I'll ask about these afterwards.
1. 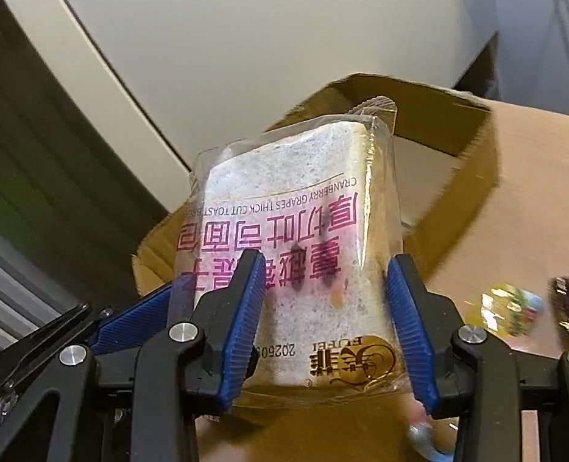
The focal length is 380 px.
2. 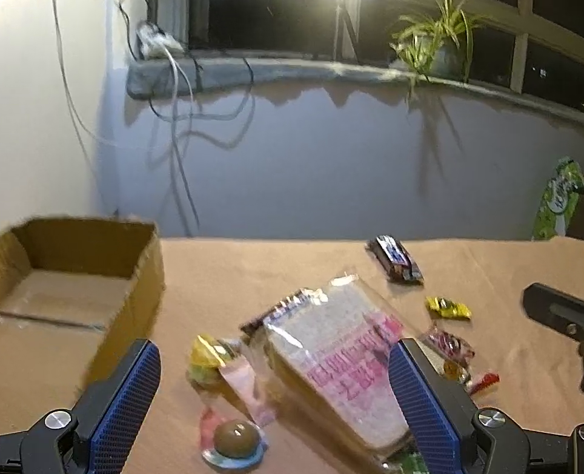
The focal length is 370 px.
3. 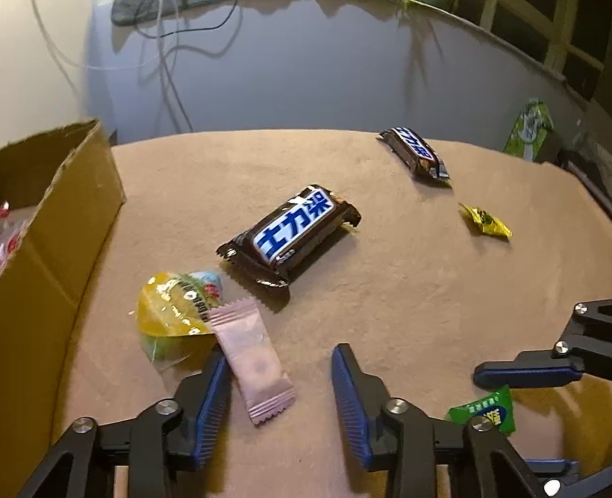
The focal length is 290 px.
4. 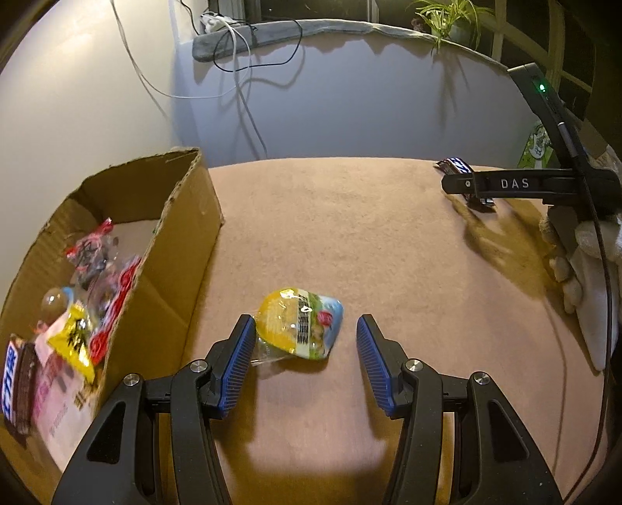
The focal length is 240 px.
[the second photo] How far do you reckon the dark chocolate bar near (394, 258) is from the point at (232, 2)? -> 134.3 centimetres
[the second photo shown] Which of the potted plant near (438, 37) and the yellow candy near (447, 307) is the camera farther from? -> the potted plant
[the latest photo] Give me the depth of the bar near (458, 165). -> 20.0 centimetres
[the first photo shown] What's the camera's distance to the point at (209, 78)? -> 30.6 centimetres
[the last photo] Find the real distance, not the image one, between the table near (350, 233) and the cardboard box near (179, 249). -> 11.4 centimetres
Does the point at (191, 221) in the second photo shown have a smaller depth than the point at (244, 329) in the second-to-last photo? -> no
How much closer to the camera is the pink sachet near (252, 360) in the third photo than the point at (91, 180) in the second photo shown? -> 51.7 centimetres
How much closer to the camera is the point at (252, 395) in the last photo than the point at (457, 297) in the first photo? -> 11.1 centimetres
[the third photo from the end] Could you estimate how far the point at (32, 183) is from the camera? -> 40.9 centimetres
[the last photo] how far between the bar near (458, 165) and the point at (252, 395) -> 27.0 centimetres
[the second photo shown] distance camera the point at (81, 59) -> 51.3 centimetres
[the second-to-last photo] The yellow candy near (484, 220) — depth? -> 19.1 centimetres
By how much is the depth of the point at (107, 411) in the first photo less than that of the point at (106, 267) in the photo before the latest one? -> 6.8 centimetres
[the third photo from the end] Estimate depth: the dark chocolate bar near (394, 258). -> 38.3 centimetres
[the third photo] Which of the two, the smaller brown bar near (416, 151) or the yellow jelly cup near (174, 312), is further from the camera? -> the smaller brown bar
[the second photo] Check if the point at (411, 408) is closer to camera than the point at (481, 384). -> yes
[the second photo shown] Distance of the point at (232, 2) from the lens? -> 125.9 centimetres
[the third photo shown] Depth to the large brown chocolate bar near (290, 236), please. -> 14.3 centimetres
